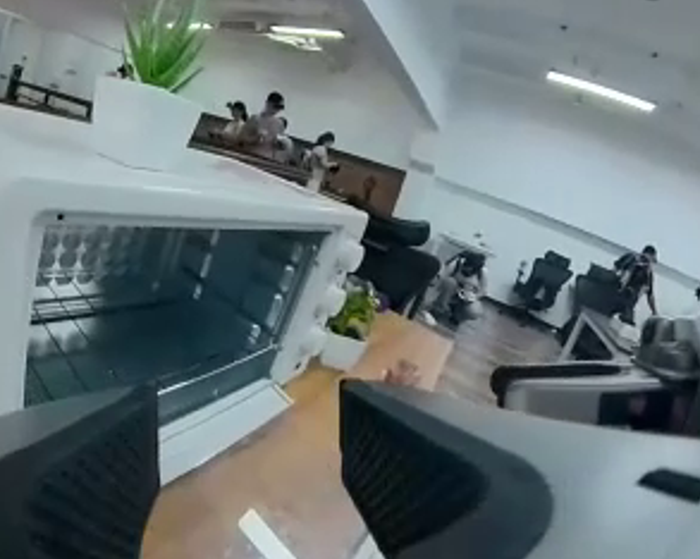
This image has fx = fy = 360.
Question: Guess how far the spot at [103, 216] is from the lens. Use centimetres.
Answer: 14.8 centimetres

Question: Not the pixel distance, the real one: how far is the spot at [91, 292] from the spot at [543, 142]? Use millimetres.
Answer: 5573 millimetres

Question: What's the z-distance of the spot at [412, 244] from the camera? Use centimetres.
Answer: 144.3 centimetres

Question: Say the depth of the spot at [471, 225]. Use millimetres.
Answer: 5232 millimetres

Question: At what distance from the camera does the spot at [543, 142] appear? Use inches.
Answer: 184.9 inches

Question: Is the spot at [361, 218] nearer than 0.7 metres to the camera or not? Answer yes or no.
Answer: yes

